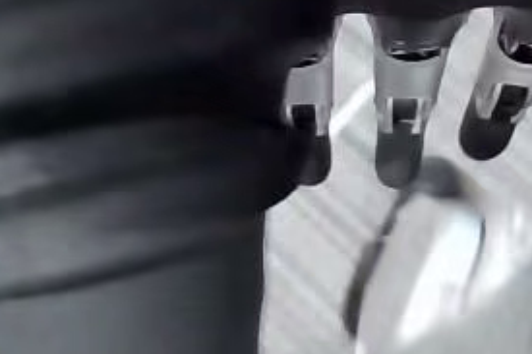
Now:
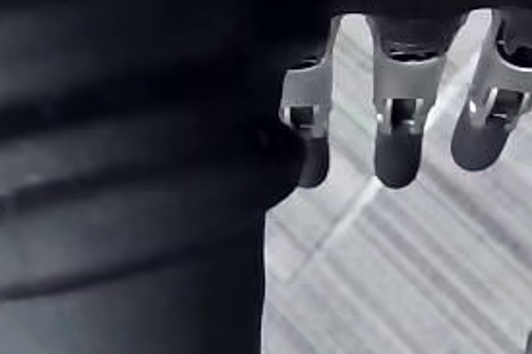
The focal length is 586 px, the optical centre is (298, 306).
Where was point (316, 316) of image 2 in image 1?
hidden
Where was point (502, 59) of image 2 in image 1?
on the gripper
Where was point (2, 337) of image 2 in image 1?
on the gripper
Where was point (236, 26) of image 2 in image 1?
on the gripper
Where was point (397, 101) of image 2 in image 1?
on the gripper
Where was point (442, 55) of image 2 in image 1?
on the gripper
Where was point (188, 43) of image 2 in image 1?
on the gripper
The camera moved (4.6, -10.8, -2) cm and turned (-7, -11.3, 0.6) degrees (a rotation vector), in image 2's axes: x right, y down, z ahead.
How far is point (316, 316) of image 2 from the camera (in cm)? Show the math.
In image 1: hidden, so can't triangulate
Estimated depth ~ 65.8 cm
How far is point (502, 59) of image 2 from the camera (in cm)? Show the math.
In image 1: it moves with the camera, so can't triangulate
Estimated depth ~ 13.2 cm
